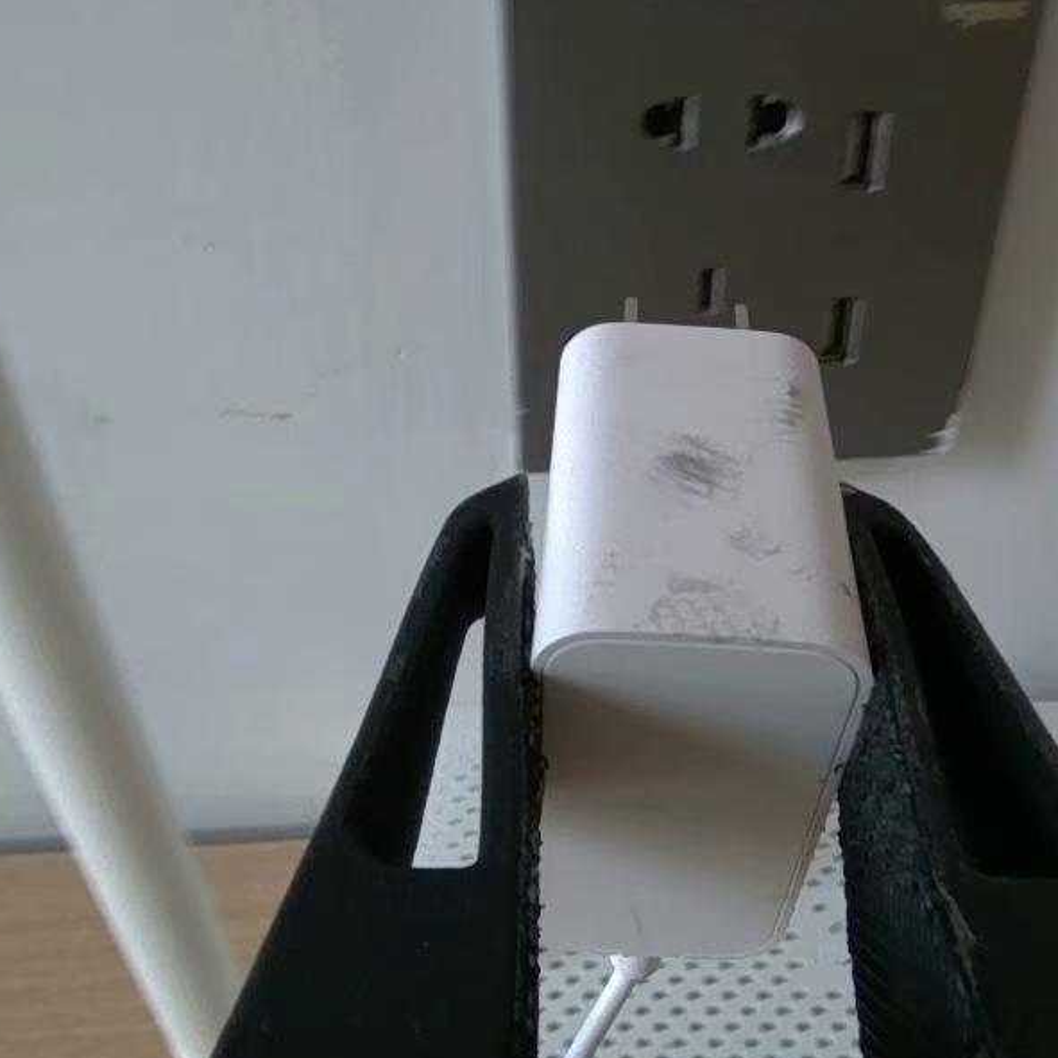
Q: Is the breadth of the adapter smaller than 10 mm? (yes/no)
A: no
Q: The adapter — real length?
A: Somewhere around 68 mm.
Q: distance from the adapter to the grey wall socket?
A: Straight line: 123 mm.
